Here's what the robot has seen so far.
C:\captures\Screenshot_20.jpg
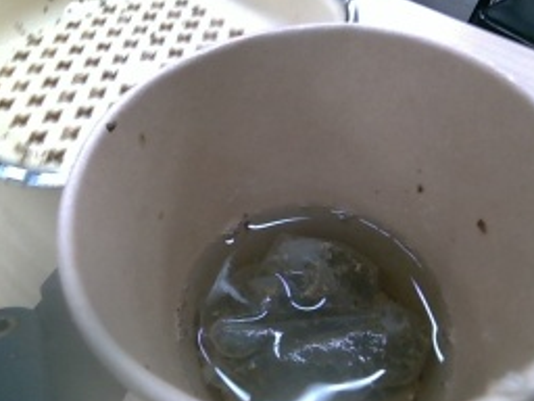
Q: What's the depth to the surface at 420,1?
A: 1625 millimetres
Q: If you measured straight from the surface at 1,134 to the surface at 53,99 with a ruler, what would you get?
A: 23 millimetres
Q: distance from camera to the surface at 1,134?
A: 155 millimetres
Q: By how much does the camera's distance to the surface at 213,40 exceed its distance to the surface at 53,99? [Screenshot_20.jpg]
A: 26 millimetres
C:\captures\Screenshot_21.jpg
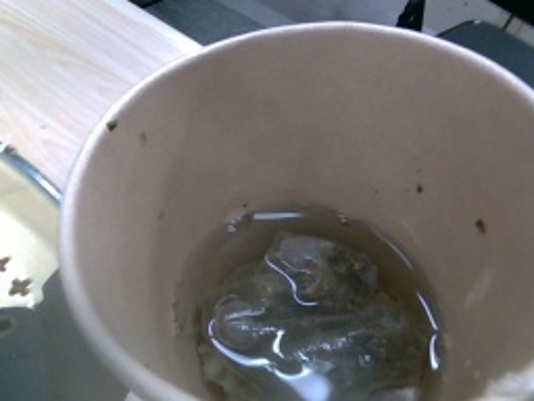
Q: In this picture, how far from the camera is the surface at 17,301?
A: 151 millimetres
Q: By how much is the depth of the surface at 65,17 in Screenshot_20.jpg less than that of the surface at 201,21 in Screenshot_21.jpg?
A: 1390 millimetres
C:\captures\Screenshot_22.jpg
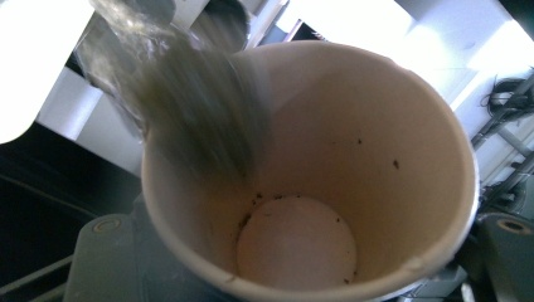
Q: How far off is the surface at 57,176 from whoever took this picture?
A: 1010 millimetres
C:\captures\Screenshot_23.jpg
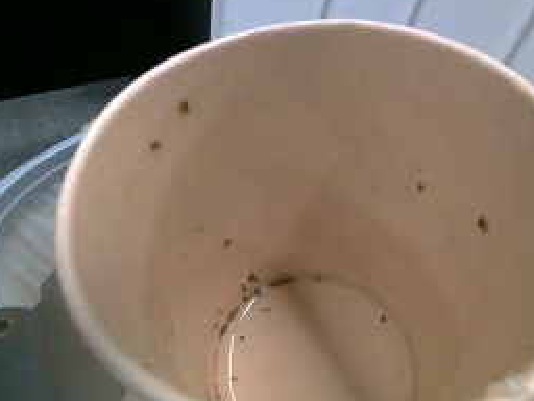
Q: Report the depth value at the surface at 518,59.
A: 135 millimetres
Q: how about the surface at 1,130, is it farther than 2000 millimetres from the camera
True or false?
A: False
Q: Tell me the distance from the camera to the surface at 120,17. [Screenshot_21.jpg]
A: 443 millimetres
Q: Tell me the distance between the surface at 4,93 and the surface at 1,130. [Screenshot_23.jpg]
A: 192 millimetres
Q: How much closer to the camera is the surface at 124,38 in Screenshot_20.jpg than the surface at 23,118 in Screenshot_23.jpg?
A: 1292 millimetres
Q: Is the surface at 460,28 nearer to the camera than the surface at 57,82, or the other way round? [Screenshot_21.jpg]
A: The surface at 57,82
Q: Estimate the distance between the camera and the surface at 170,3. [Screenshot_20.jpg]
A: 212 millimetres
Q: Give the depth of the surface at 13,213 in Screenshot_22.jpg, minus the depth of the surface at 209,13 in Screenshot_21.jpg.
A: -723 millimetres
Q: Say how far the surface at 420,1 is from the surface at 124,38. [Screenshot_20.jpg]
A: 1684 millimetres
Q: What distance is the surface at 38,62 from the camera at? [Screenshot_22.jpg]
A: 281 millimetres
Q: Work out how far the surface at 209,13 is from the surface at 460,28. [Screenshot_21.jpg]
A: 926 millimetres
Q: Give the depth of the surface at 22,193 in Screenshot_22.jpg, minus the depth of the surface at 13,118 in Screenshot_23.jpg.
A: -549 millimetres
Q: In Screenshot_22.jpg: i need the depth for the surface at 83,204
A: 1004 millimetres
